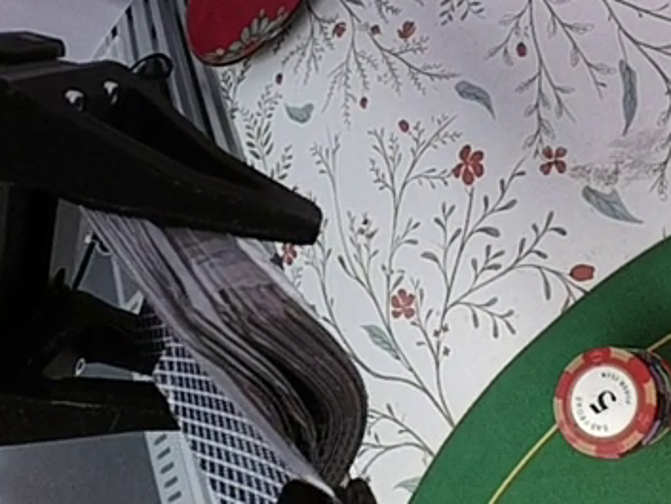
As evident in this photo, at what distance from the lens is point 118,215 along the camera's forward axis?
0.439ft

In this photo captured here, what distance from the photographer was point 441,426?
11.80 inches

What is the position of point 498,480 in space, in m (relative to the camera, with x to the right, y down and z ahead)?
(0.072, 0.103, 0.272)

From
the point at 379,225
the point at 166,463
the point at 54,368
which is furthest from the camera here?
the point at 166,463

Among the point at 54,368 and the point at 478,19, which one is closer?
the point at 54,368

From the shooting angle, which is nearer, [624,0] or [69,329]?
[69,329]

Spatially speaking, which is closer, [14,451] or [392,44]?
[392,44]

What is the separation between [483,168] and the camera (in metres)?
0.31

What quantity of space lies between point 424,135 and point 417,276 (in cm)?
7.5

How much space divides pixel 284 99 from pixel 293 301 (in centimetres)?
33.0

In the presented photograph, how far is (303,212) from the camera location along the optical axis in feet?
0.50

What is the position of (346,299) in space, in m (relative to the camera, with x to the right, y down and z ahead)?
(0.006, 0.026, 0.354)

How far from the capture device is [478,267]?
30.2 cm

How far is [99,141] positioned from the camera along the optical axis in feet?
0.42

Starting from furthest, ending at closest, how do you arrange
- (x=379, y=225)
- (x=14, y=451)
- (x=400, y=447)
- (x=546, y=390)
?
(x=14, y=451) > (x=379, y=225) > (x=400, y=447) > (x=546, y=390)

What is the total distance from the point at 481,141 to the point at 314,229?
0.19m

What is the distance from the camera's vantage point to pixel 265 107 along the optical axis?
1.426 feet

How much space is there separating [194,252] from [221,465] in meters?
0.04

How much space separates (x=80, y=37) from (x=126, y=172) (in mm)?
603

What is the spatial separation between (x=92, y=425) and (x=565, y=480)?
192mm

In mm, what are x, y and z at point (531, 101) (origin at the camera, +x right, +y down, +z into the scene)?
(95, -71, 296)

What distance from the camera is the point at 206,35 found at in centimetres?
47.8

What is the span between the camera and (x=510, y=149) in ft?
0.99
